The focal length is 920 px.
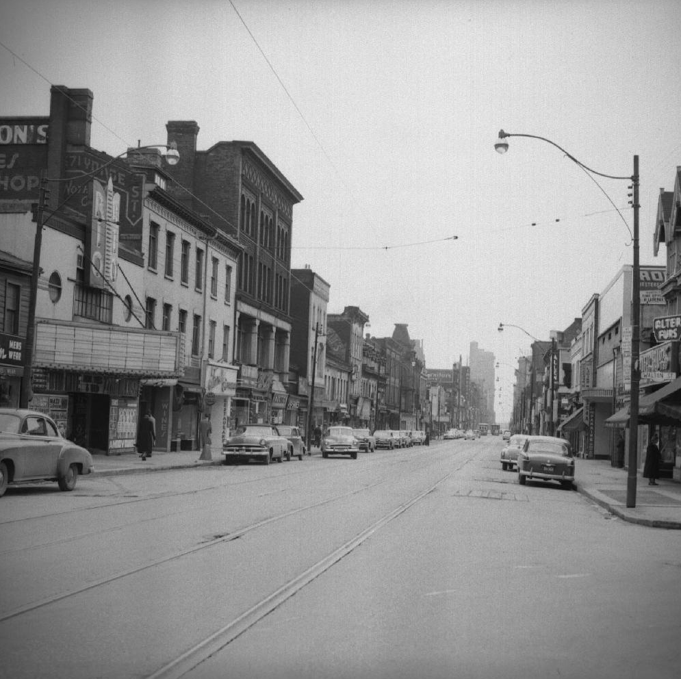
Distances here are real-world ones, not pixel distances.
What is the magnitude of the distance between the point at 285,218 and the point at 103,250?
3165cm

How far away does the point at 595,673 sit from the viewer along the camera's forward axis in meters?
6.33

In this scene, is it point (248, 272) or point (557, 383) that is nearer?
point (248, 272)

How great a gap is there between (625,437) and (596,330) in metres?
15.8

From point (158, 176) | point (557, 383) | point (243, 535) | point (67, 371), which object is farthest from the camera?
point (557, 383)

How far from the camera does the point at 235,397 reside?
5236 cm

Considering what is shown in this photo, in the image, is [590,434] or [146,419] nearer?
[146,419]

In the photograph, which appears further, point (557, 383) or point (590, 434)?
point (557, 383)

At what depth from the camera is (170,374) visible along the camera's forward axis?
3380cm

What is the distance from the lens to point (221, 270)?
49.5m

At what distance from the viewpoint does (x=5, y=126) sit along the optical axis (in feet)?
122

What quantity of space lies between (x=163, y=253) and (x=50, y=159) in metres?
6.51

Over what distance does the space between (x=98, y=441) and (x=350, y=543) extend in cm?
2403

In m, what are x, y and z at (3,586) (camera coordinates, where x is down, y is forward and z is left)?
(2.37, 8.81, 3.24)

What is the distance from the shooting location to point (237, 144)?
2088 inches

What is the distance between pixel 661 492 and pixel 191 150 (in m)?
36.3

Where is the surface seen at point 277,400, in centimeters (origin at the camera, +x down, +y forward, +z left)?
(419, 6282, 431)

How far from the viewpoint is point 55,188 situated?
117 ft

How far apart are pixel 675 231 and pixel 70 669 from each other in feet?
103

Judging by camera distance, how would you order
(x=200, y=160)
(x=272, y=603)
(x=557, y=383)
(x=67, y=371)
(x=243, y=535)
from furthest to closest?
(x=557, y=383) → (x=200, y=160) → (x=67, y=371) → (x=243, y=535) → (x=272, y=603)

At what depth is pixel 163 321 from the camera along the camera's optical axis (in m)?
41.4

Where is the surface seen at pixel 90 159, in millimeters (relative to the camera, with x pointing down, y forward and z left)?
(-7143, 36522, 9933)

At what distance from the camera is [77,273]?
3305 centimetres
